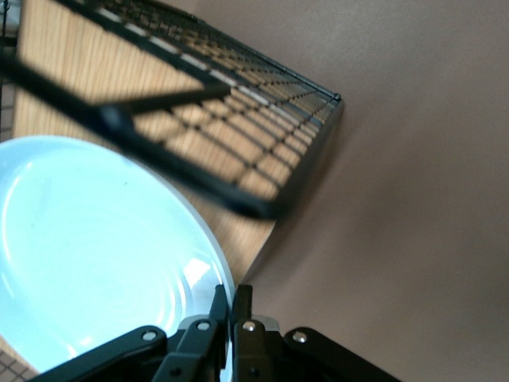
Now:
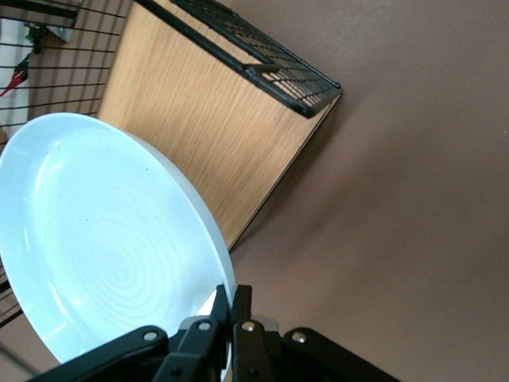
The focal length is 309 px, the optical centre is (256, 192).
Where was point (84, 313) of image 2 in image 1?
out of view
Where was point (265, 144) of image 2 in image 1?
hidden
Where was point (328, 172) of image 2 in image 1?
[334, 203]
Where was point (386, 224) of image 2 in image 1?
[413, 261]
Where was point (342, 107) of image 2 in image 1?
[345, 122]
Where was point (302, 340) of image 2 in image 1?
on the gripper
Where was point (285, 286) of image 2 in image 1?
hidden
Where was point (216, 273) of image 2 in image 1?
moved
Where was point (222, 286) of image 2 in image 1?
on the gripper
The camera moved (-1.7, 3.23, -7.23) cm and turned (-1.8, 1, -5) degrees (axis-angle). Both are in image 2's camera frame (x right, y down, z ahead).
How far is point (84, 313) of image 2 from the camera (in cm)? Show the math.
In image 1: out of view, so can't triangulate
Depth by eye ≈ 21.6 cm
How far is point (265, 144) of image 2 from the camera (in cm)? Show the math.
In image 1: hidden, so can't triangulate
Depth by eye ≈ 21.6 cm
